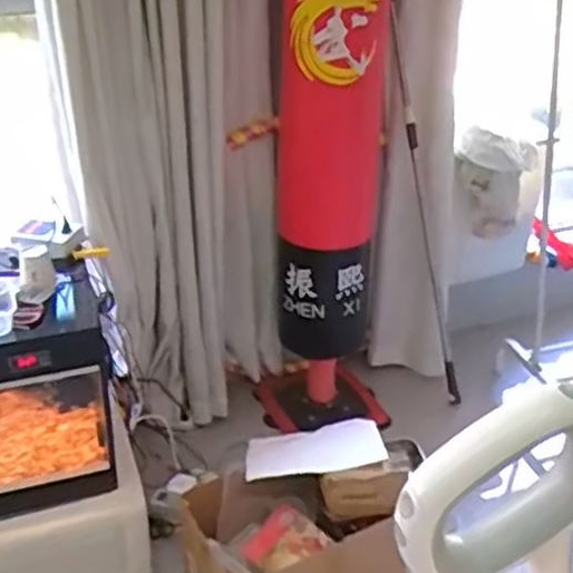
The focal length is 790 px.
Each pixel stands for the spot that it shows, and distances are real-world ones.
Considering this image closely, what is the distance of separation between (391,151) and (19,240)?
3.115 feet

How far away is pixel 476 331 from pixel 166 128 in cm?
105.2

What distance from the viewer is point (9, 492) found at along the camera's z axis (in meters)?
1.560

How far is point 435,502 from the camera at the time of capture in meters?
0.506

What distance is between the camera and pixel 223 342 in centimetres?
212.0

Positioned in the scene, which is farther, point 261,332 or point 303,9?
point 261,332

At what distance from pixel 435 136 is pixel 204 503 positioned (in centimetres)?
104.6

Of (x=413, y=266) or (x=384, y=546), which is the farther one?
(x=413, y=266)

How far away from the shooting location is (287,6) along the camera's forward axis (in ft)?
5.488

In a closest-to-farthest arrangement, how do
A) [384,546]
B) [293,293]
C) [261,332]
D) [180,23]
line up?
[384,546], [180,23], [293,293], [261,332]

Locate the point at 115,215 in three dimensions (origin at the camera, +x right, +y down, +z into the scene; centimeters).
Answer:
(-39.8, -16.5, 181.5)

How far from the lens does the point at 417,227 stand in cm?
215.9

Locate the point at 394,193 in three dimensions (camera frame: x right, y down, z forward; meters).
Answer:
(0.286, -0.248, 2.088)

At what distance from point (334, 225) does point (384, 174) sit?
0.661 feet

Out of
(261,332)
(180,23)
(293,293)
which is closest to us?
(180,23)

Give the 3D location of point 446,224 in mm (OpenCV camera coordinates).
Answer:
(435, -169, 2146)

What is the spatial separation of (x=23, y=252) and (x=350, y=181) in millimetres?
875

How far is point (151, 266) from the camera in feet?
6.278

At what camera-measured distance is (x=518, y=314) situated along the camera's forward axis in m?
2.258

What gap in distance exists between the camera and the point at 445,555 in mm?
527

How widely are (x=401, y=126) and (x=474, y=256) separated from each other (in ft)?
1.674

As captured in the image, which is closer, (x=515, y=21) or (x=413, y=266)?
(x=515, y=21)

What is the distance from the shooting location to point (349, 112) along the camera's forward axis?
1906 millimetres
